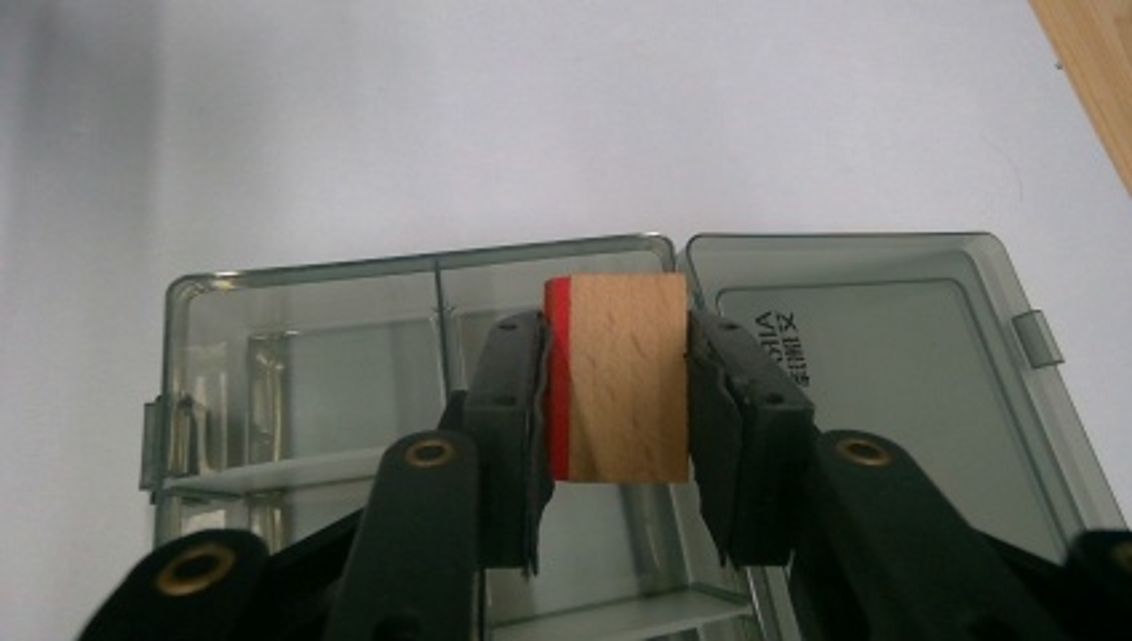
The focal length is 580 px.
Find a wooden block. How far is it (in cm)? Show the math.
Position in the image: (615, 313)
Endpoints: (614, 275), (619, 481)
Size in pixels = sqrt((619 - 614)^2 + (481 - 275)^2) = 206 px
True size ≈ 3.0 cm
Depth = focal length * true size / size in pixels = 580 * 3.0 / 206 = 8.4 cm
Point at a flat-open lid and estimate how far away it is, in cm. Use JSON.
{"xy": [893, 319], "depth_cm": 20.2}
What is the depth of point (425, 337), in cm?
18.5
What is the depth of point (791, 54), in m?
0.245
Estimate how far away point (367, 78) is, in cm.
21.5
